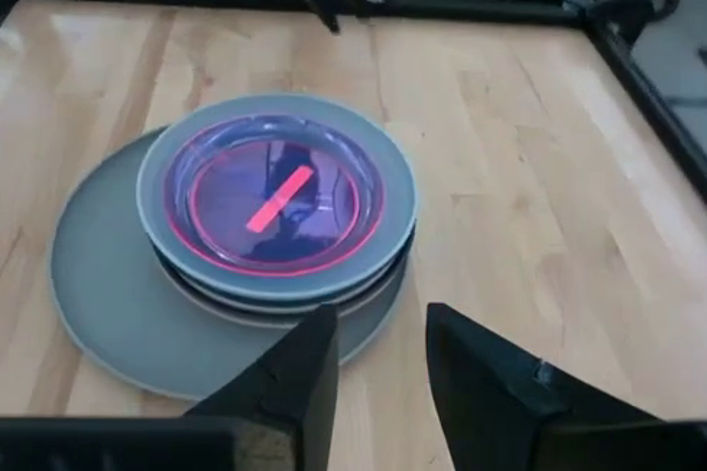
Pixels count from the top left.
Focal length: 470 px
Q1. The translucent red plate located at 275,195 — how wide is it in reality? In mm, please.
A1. It measures about 148 mm.

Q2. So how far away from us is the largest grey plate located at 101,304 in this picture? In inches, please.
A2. It's roughly 12.1 in from the lens.

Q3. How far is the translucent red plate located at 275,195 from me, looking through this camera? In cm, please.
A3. The translucent red plate located at 275,195 sits about 33.5 cm away.

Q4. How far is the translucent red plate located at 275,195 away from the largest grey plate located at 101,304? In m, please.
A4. Around 0.137 m.

